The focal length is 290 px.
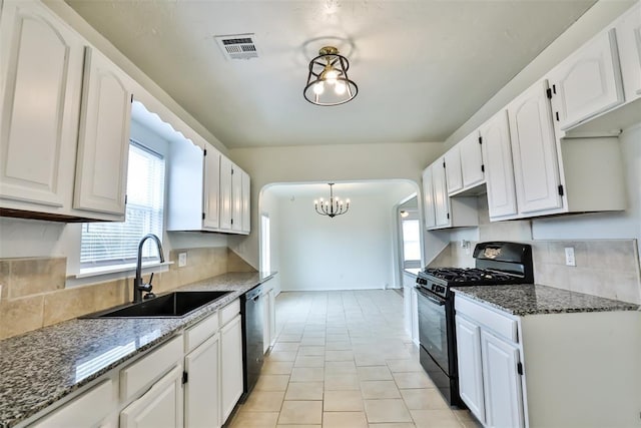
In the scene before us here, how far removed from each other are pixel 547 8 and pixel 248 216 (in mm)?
3374

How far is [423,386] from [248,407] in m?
1.52

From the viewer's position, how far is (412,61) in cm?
222

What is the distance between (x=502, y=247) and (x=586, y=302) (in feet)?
3.57

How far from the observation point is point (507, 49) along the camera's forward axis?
2.11 m

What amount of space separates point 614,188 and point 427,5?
1489 millimetres

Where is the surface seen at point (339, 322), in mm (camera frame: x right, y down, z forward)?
(300, 1751, 4770)

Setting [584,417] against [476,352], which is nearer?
[584,417]

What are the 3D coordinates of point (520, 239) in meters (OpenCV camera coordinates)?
(1.72, 0.22, 2.54)

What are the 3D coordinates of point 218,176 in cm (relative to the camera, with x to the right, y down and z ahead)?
(-103, -38, 299)

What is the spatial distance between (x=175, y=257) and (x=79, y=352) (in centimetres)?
171

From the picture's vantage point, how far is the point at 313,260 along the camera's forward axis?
7988mm

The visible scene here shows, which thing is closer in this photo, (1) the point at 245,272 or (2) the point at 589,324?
(2) the point at 589,324

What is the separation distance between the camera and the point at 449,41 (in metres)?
2.01

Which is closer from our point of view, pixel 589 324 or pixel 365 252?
pixel 589 324

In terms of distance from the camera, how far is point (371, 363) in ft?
10.3

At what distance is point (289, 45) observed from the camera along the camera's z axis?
2002 mm

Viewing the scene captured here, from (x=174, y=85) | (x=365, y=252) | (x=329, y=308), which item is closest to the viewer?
(x=174, y=85)

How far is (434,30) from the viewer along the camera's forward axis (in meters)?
1.90

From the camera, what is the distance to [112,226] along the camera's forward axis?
6.56ft

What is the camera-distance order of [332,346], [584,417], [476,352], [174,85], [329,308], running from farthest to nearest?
[329,308] → [332,346] → [174,85] → [476,352] → [584,417]

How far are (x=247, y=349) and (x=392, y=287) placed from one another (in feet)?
19.5

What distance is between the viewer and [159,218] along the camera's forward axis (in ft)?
8.43
